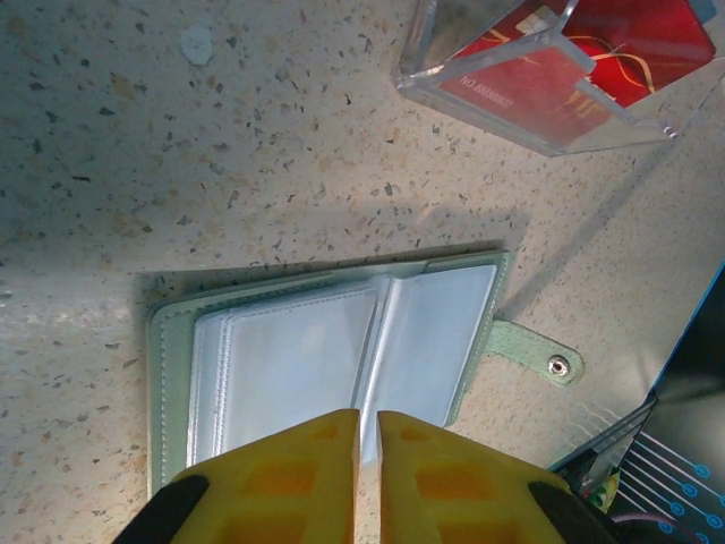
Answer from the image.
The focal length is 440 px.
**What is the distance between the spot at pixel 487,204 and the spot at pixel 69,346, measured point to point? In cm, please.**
Straight line: 15.5cm.

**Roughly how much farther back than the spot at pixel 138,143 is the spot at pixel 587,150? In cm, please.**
By about 8.8cm.

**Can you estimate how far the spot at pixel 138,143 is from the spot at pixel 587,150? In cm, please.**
Approximately 17.1cm.

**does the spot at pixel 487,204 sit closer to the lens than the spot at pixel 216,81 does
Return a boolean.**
false

